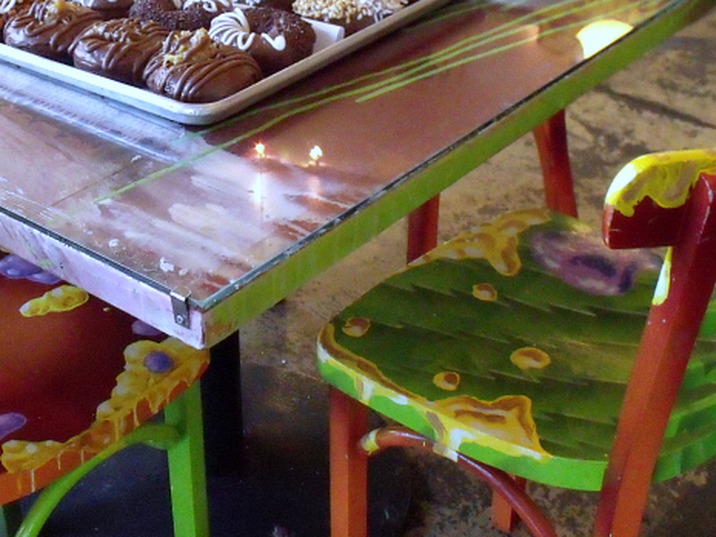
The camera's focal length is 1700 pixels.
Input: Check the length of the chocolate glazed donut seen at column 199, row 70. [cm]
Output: 9
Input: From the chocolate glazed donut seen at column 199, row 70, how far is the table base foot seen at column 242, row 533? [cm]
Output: 61
